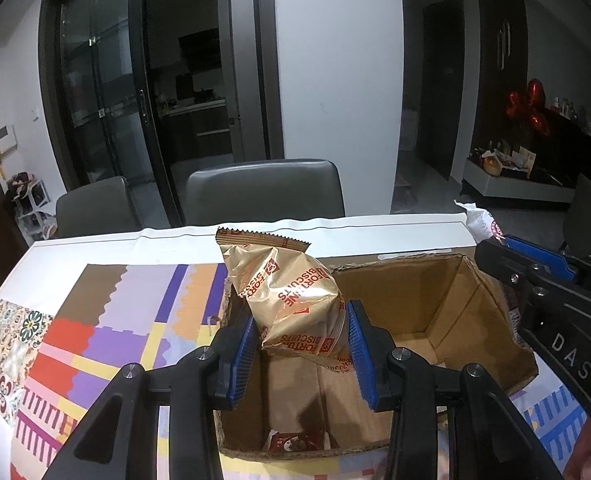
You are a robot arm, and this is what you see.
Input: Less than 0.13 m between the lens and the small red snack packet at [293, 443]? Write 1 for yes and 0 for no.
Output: 0
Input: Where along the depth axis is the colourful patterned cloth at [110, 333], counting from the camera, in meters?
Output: I'd say 0.328 m.
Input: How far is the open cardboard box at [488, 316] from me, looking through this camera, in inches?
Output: Estimated at 7.0 in.
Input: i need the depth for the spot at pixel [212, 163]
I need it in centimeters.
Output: Roughly 291.8 cm from the viewpoint.
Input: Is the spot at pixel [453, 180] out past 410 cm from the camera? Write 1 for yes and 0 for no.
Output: 0
